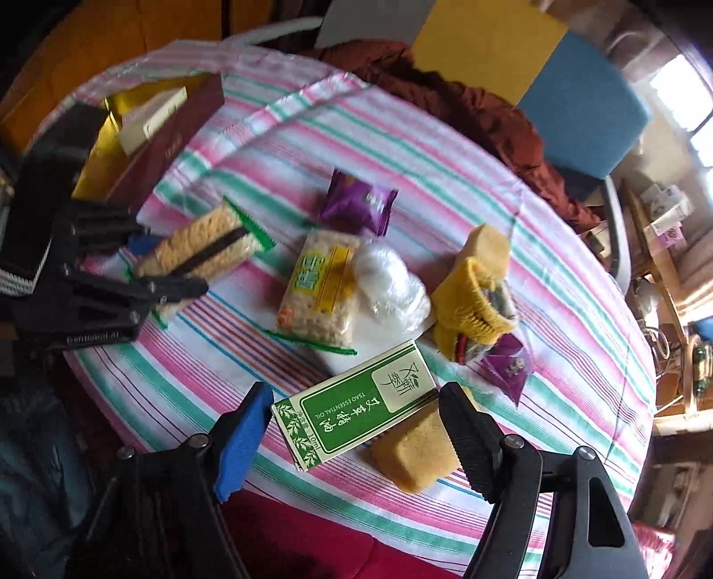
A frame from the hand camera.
**width check, the green box seen at (357, 410) vs 10mm: is it wider
True or false?**
true

**Quick check: how far is the smaller purple sachet seen at (508, 363) from the yellow knitted pouch seen at (473, 290)? Use a full sentence.**
The estimated distance from the yellow knitted pouch seen at (473, 290) to the smaller purple sachet seen at (508, 363) is 102mm.

